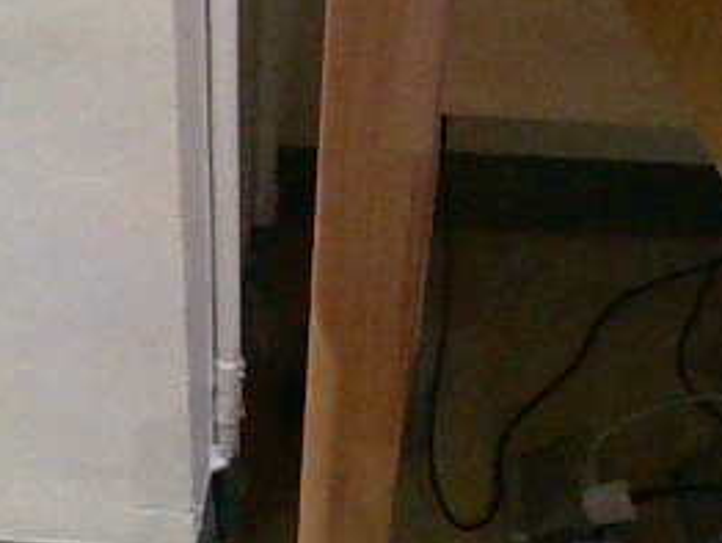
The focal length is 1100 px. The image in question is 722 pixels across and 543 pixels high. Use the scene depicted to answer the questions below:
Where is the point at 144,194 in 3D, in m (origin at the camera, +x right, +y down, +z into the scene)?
(-0.146, -0.052, 0.732)

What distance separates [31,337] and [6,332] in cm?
1.8

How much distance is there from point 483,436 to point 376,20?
2.997 feet

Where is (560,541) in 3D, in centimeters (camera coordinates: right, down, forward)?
(19.1, 25.9, 108.1)

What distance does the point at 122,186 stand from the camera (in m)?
0.73

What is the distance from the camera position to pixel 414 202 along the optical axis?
1.253 ft

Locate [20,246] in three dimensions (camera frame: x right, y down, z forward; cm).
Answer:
(-23.6, -1.7, 75.1)

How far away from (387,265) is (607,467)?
0.84 meters

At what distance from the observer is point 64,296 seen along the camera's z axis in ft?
2.55

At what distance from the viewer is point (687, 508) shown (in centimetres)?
112.6

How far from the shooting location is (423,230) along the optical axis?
392 mm

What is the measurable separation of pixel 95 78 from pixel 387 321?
0.36 metres

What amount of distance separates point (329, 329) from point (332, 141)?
7.7cm

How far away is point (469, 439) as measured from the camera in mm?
1200

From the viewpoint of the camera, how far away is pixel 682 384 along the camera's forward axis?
1294 mm

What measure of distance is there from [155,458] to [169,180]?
250 mm

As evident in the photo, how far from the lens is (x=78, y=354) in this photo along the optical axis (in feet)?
2.64

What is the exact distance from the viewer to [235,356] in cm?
91.3
